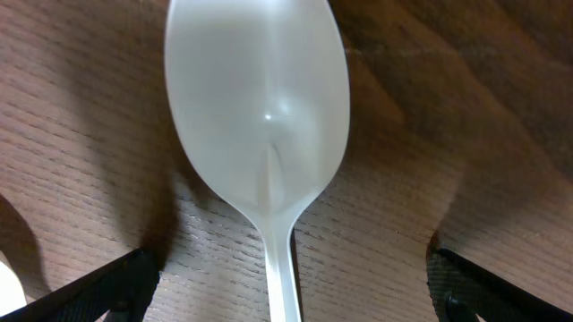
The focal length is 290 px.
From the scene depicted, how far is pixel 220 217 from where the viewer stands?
0.09m

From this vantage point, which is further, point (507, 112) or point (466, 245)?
point (466, 245)

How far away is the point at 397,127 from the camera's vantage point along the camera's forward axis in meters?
0.08

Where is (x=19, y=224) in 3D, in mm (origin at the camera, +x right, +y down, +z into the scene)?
(-82, 19, 87)

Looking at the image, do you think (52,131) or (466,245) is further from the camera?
(466,245)

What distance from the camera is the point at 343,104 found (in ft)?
0.22

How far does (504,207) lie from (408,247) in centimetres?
3.1

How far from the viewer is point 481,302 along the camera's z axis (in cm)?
6.9

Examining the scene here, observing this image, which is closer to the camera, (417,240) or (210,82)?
(210,82)

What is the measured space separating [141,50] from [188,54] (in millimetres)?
14

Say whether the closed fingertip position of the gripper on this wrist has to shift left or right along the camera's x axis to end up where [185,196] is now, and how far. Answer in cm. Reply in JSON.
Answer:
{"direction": "left", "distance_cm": 2.9}

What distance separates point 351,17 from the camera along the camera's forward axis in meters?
0.06

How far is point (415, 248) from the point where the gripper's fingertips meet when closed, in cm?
4.3

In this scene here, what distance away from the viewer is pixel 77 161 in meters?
0.08

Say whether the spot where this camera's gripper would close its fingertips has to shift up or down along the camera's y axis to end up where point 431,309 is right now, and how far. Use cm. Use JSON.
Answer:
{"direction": "down", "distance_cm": 2.4}

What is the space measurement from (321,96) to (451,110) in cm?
3.6

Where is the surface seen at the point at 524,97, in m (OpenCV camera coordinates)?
(0.060, -0.016, 0.073)

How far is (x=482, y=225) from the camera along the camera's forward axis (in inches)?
3.64

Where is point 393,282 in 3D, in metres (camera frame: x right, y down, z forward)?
(0.037, 0.043, 0.103)

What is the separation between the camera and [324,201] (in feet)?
0.28

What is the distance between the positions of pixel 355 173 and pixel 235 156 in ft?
0.11

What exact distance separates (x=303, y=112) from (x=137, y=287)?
7.1 cm

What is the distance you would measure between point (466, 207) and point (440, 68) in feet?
0.15

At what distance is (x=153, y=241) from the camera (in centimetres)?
9.2

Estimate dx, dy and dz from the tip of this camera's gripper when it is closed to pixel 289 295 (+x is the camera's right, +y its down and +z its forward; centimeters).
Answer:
(0.1, 1.2, 0.3)
